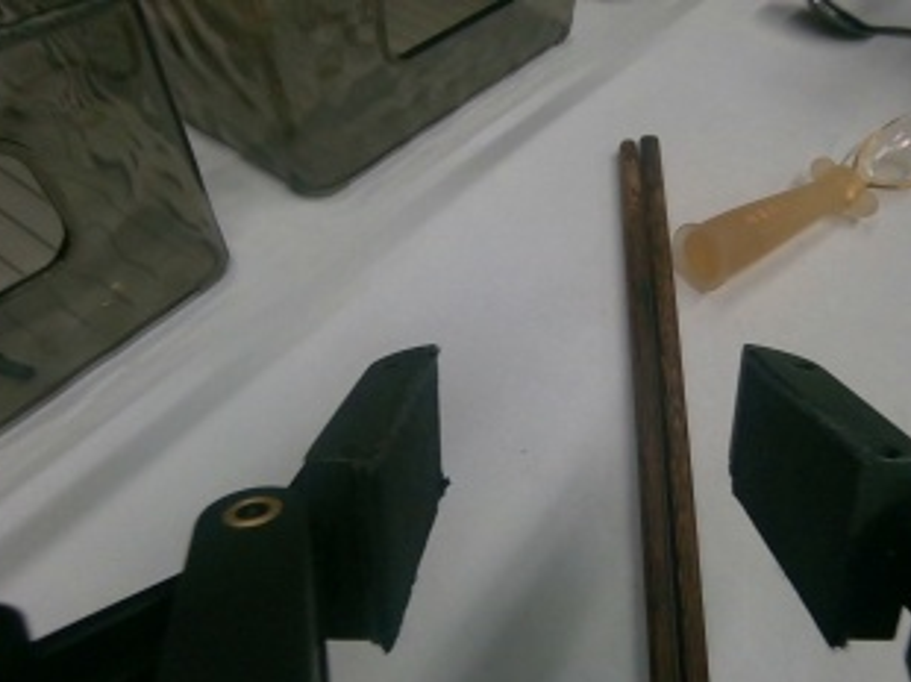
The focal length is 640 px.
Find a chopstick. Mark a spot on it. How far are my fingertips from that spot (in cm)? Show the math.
Where the fingertips would meet: pixel (590, 389), depth ≈ 11.2 cm
Chopstick: pixel (668, 507), depth ≈ 14.8 cm
Ahead = object depth - fingertip depth = 14.8 - 11.2 = 3.6 cm
Right of the fingertips ≈ 2.2 cm
Down from the fingertips ≈ 3.0 cm
Straight-line distance = √(ahead² + right² + down²) = √(3.6² + 2.2² + 3.0²) = 5.2 cm
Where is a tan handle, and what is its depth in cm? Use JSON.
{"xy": [721, 245], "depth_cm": 18.2}
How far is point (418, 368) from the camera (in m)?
0.093
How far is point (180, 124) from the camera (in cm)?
14.5
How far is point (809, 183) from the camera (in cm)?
21.1
